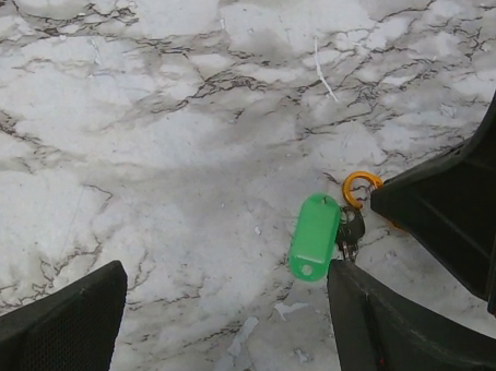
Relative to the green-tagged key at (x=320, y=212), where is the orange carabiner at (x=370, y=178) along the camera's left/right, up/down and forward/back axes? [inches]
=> 1.2 in right, 0.8 in up, 0.5 in forward.
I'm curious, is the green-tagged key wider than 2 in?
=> No.
